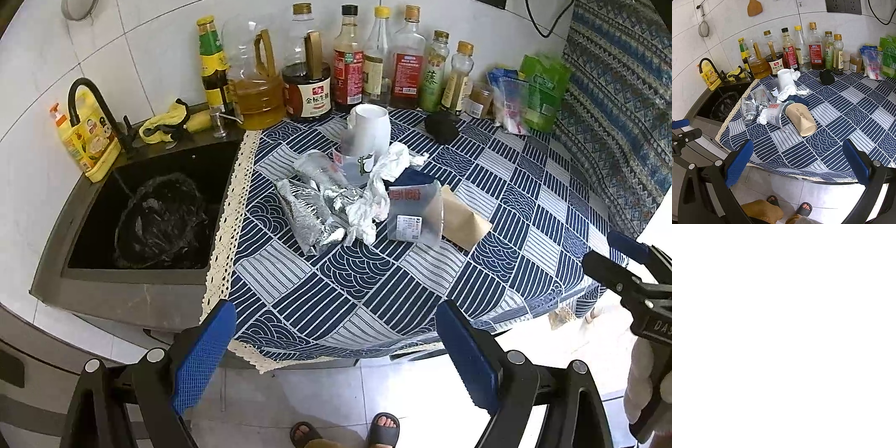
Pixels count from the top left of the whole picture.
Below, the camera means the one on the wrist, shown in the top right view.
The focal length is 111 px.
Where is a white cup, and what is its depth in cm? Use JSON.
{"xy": [785, 78], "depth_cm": 41.2}
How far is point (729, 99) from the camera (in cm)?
70.3
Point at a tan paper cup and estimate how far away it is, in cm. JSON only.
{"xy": [801, 119], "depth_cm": 28.6}
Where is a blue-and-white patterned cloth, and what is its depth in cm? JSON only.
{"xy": [861, 116], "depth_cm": 31.8}
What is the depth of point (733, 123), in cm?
39.3
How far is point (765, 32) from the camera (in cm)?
42.7
